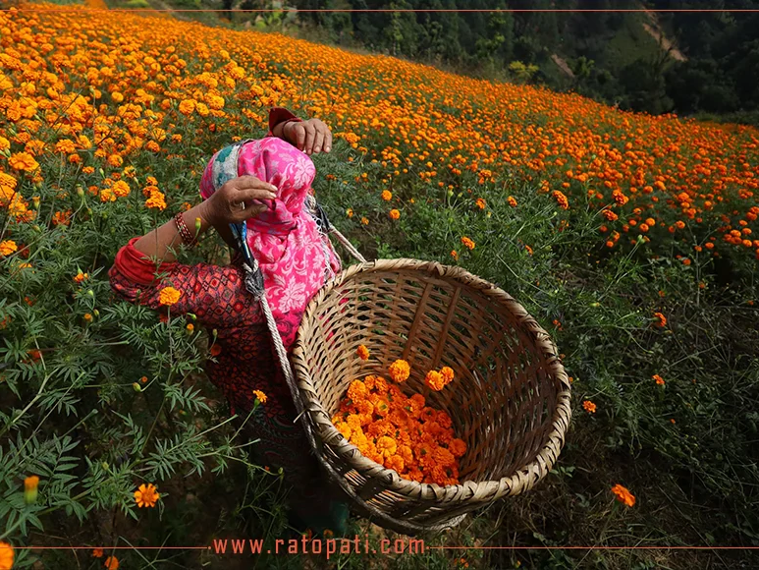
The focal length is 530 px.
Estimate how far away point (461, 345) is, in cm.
123.9
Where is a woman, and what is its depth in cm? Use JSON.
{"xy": [242, 313], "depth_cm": 95.5}
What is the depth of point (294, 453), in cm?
108.4
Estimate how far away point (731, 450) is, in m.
1.357
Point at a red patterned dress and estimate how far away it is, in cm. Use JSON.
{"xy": [235, 353], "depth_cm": 103.0}
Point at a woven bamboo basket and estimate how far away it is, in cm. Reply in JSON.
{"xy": [477, 398], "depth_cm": 121.7}
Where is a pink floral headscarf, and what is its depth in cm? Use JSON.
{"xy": [284, 229], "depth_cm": 98.5}
